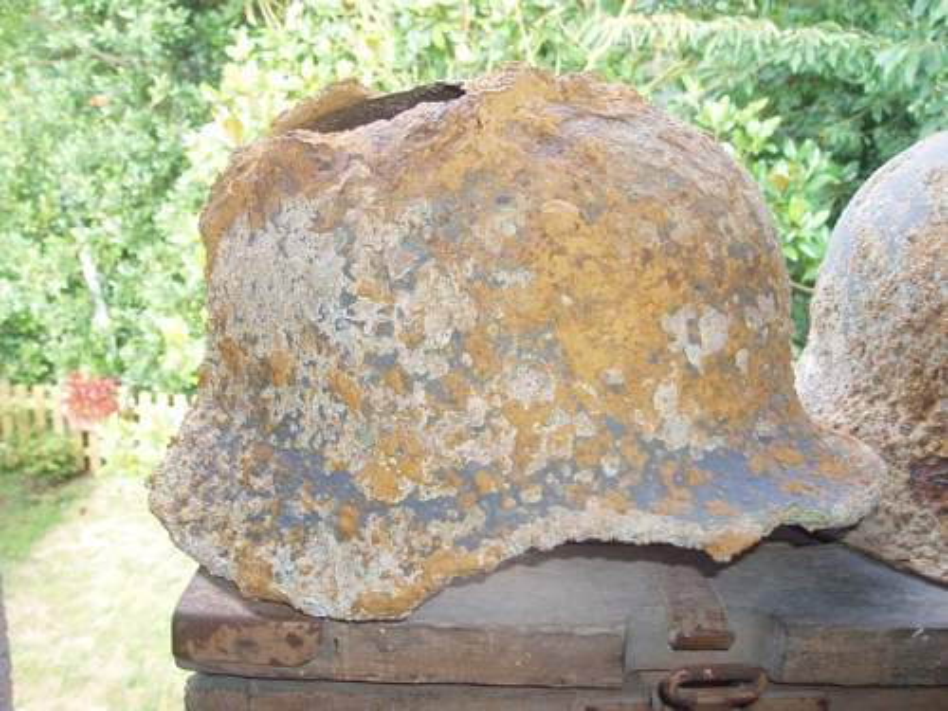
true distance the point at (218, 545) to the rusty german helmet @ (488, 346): 14 cm.
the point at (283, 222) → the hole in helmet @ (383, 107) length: 9 cm.
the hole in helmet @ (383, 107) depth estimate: 72 cm.
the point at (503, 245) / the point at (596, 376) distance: 6 cm.
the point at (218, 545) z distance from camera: 67 cm.
